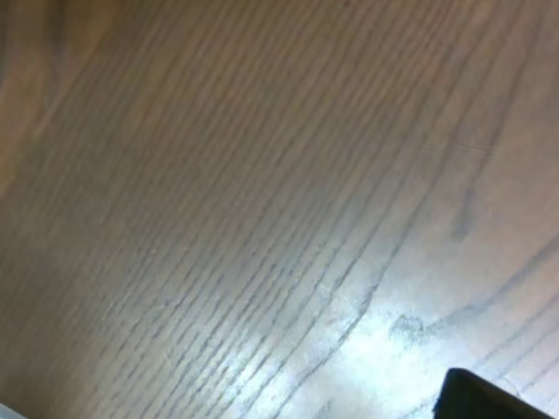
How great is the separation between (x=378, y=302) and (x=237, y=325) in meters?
0.067

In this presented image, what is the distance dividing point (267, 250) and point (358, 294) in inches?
1.94

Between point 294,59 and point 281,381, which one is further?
point 281,381

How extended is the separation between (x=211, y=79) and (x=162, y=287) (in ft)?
0.305

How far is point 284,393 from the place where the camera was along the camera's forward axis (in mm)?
245

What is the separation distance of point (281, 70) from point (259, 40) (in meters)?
0.015

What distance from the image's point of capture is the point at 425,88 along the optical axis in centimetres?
22.6

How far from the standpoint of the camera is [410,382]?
0.259 m

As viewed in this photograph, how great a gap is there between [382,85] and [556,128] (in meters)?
0.082

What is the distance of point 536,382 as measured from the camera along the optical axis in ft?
0.902

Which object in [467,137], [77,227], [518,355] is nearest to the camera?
[77,227]

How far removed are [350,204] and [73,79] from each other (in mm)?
130

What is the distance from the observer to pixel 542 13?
0.230 meters

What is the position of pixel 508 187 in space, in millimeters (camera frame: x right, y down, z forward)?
(101, -10, 245)

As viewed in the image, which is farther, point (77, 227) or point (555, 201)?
point (555, 201)

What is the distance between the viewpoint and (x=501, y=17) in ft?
0.742

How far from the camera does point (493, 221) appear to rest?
9.74 inches

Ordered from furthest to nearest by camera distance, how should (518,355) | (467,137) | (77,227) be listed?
(518,355) → (467,137) → (77,227)

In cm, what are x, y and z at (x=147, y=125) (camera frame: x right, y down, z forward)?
(-5.5, -3.5, 20.2)

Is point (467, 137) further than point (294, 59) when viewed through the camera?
Yes

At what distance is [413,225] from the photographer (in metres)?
0.239

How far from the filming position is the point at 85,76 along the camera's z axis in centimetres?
19.2

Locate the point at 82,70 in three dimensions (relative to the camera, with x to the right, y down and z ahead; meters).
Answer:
(-0.079, -0.056, 0.192)
